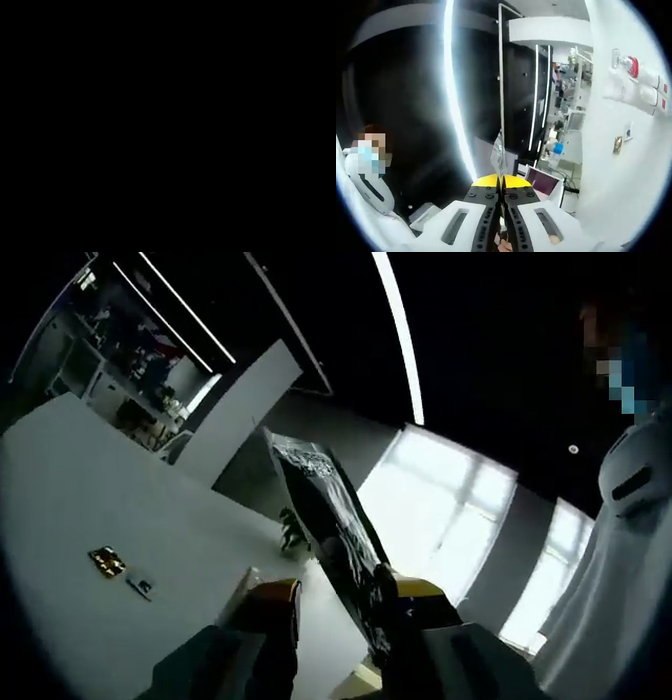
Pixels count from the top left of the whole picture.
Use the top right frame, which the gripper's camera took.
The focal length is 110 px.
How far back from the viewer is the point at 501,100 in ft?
10.284

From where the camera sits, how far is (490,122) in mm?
3083

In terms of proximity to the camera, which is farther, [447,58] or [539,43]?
[539,43]

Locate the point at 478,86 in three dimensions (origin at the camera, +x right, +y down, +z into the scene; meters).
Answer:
(-0.553, -0.923, 2.449)

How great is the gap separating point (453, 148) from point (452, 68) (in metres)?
1.727

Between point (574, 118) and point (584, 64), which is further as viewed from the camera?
point (584, 64)

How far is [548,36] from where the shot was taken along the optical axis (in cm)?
184.6

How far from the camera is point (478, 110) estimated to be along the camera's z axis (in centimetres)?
263.0

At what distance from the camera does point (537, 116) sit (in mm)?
5199

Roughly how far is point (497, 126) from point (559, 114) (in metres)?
3.323

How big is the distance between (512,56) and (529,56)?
119.8cm

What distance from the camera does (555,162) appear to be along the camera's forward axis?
297.8 cm

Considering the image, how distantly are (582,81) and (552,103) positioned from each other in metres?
2.516

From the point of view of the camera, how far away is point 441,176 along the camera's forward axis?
210.2 centimetres

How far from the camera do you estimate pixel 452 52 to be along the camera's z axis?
1669mm

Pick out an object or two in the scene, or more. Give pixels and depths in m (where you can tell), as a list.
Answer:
- blue-capped bottle (555, 155): 2.920 m
- laptop (545, 183): 0.626 m
- white wall (608, 158)
- foil sachet (498, 153)

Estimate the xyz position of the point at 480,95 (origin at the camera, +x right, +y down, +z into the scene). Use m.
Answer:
(-0.529, -0.731, 2.560)

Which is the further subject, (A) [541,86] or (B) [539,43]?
(A) [541,86]
